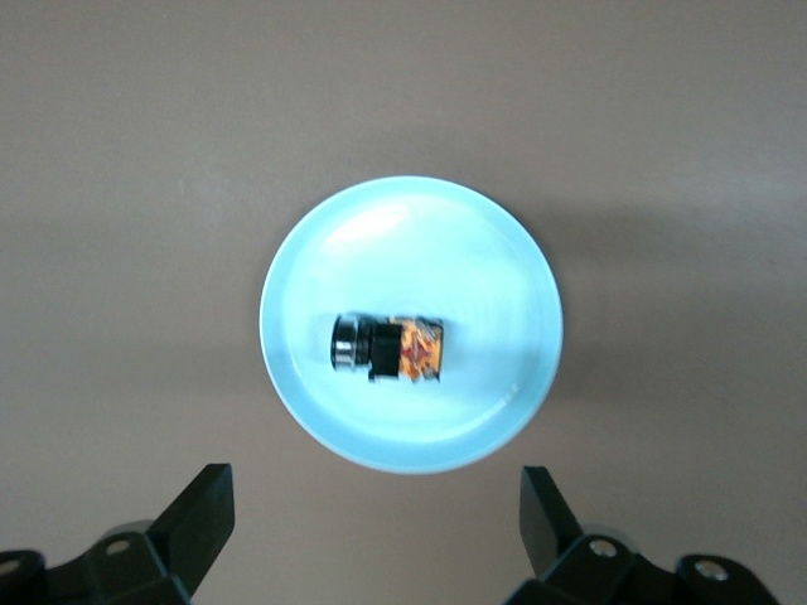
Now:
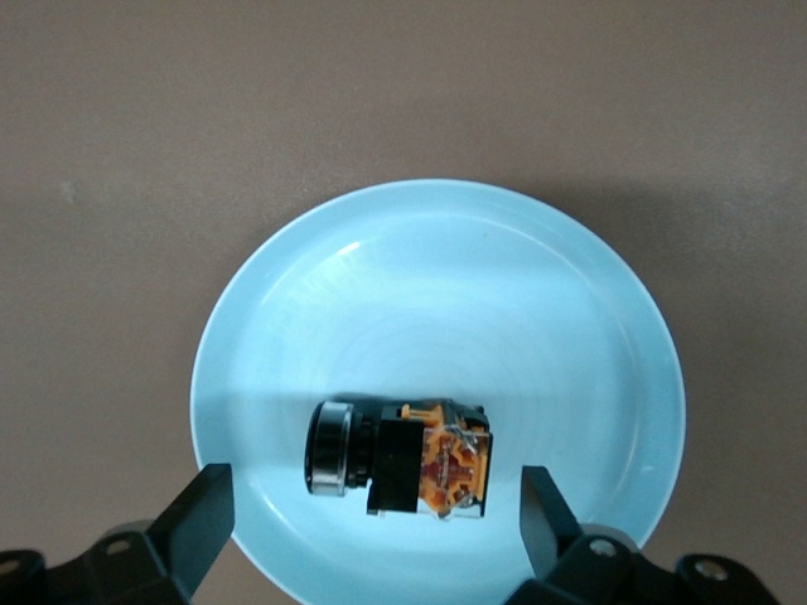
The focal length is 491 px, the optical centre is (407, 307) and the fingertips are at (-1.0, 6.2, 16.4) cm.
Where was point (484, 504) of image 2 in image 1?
[439, 372]
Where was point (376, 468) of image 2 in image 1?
[373, 352]
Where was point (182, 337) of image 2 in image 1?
[253, 276]
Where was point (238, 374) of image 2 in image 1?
[288, 301]
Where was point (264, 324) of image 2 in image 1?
[303, 269]
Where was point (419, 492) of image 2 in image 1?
[399, 366]
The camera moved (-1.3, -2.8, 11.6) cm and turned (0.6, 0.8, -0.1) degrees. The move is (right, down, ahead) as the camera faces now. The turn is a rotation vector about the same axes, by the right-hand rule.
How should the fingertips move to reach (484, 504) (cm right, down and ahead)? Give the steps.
Same point in image 1: (439, 372)
Lens distortion: small
Corrected for the turn = (439, 372) rotated by (-0.6, -0.8, 0.1) degrees = (432, 377)
Shift in y = 377 - 504 = -127 px
Pixels from centre = 377 - 307 = 70 px
Depth = (focal length * move down - pixels from centre * move ahead) / shift = (491 * (-2.8) - 70 * 11.6) / (-127) = (-1374.8 - 812) / (-127) = -2186.8 / (-127) = 17.2 cm
Right of the camera = (x - centre x) * depth / focal length = (484 - 407) * 17.2 / 491 = 2.7 cm
Down from the camera = (y - centre y) * depth / focal length = (504 - 307) * 17.2 / 491 = 6.9 cm
Offset = (right, down, depth) - fingertips = (2.7, 6.9, 17.2) - (-1.0, 6.2, 16.4) = (3.7, 0.7, 0.8) cm
Would the fingertips close on that exact spot? maybe
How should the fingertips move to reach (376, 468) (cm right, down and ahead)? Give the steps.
Same point in image 1: (373, 352)
Lens distortion: small
Corrected for the turn = (373, 352) rotated by (-0.6, -0.8, 0.1) degrees = (366, 357)
Shift in y = 357 - 468 = -111 px
Pixels from centre = 357 - 307 = 50 px
Depth = (focal length * move down - pixels from centre * move ahead) / shift = (491 * (-2.8) - 50 * 11.6) / (-111) = (-1374.8 - 580) / (-111) = -1954.8 / (-111) = 17.6 cm
Right of the camera = (x - centre x) * depth / focal length = (376 - 407) * 17.6 / 491 = -1.1 cm
Down from the camera = (y - centre y) * depth / focal length = (468 - 307) * 17.6 / 491 = 5.8 cm
Offset = (right, down, depth) - fingertips = (-1.1, 5.8, 17.6) - (-1.0, 6.2, 16.4) = (-0.1, -0.4, 1.2) cm
Would the fingertips close on that exact spot? maybe
